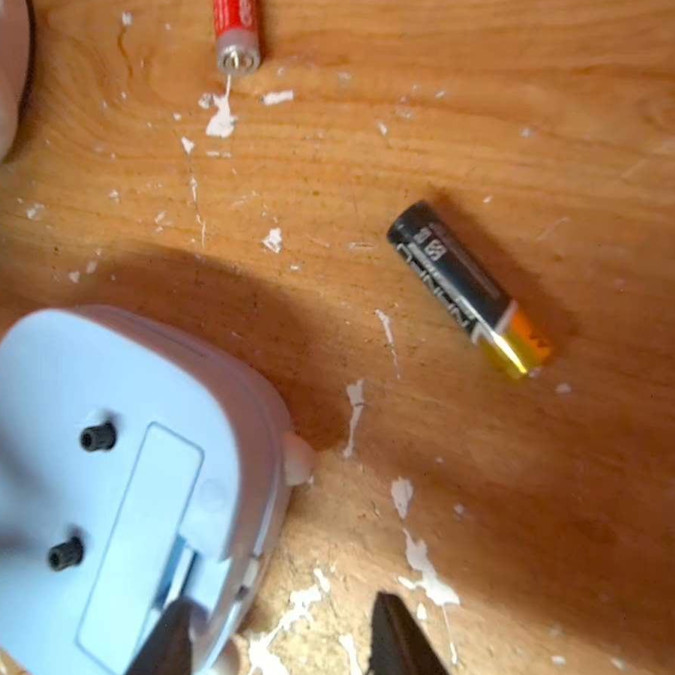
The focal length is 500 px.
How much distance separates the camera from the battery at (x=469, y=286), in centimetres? 12.4 cm
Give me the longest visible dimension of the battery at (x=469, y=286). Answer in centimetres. 4.8 cm
